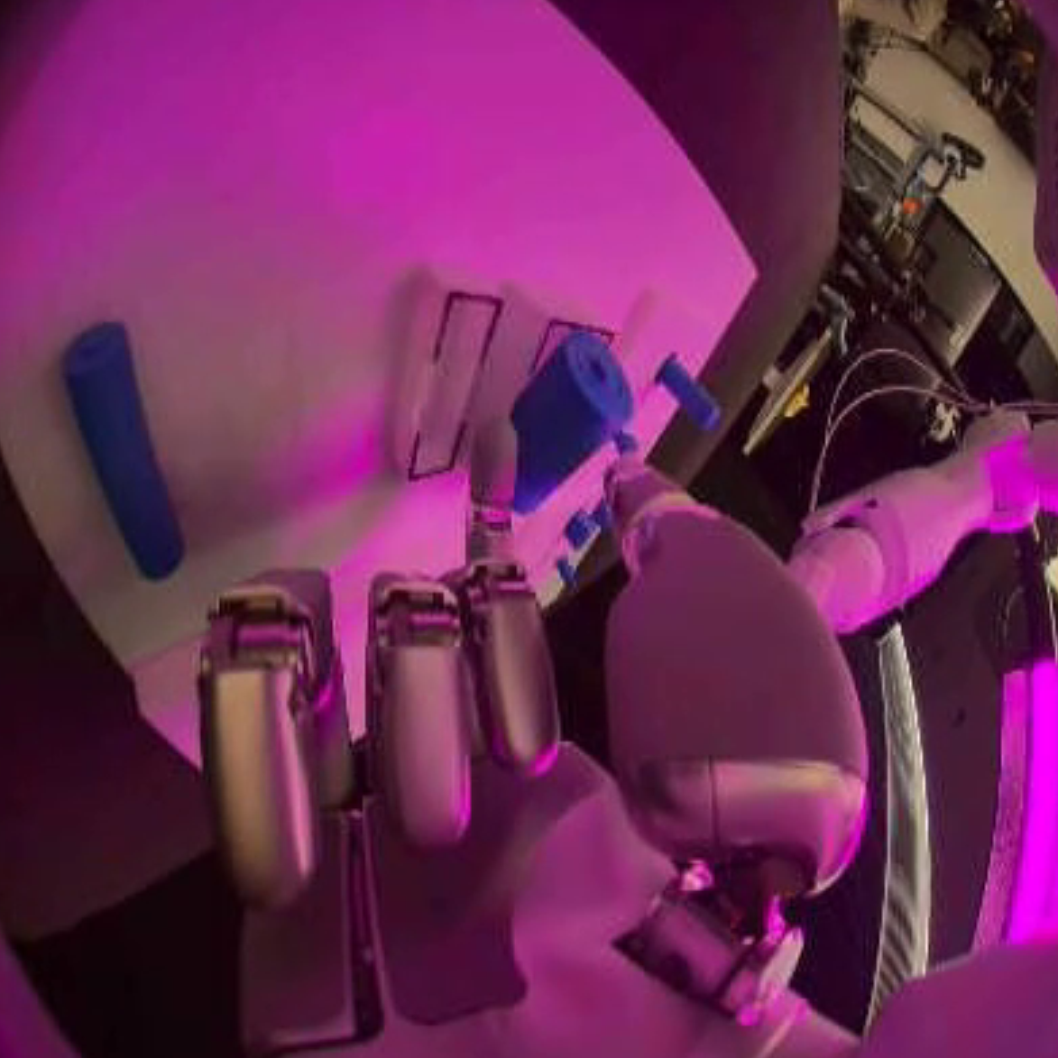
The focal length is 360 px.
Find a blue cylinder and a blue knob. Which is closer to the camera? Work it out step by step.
Blue cylinder: at (583, 391), depth ~ 10.5 cm
Blue knob: at (691, 396), depth ~ 20.6 cm
Depths: 10.5 < 20.6
Closer: blue cylinder
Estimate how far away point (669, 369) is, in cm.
21.1
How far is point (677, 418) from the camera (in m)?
0.346
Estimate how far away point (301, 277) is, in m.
0.064
